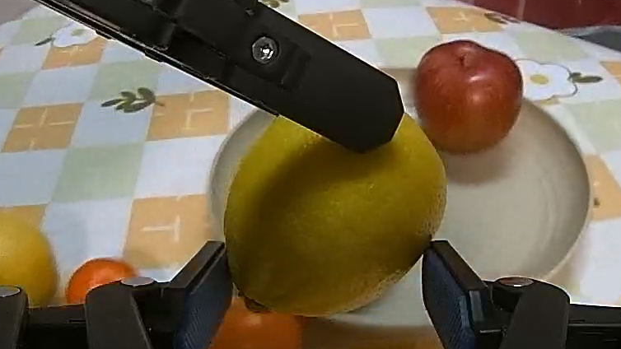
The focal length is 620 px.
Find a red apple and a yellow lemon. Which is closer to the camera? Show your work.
Red apple: at (468, 85), depth ≈ 31.5 cm
Yellow lemon: at (325, 225), depth ≈ 12.6 cm
Comparison: 12.6 < 31.5
Closer to the camera: yellow lemon
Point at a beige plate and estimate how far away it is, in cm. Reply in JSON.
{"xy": [518, 200], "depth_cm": 31.1}
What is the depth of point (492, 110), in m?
0.313
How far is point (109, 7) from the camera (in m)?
0.083
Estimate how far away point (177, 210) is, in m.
0.331
